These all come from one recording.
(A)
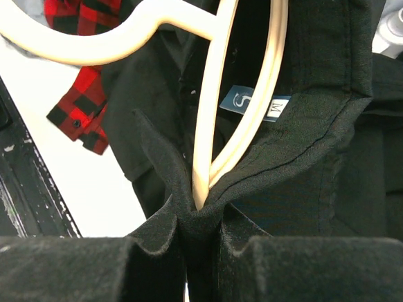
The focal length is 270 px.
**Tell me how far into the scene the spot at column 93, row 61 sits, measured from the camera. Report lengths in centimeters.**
9.8 centimeters

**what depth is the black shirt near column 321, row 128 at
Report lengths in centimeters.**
11.7 centimeters

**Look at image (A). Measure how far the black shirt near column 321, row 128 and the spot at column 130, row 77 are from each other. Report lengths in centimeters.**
23.4 centimeters

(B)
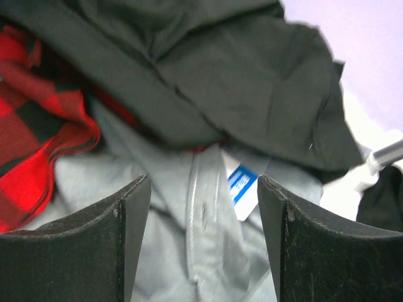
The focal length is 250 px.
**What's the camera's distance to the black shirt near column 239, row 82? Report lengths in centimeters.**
22.7 centimeters

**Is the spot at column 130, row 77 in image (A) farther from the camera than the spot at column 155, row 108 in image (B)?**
yes

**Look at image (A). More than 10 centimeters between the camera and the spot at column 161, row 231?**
no

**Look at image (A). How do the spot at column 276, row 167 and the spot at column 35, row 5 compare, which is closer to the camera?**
the spot at column 276, row 167

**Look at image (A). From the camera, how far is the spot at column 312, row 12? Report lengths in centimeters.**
12.1 centimeters

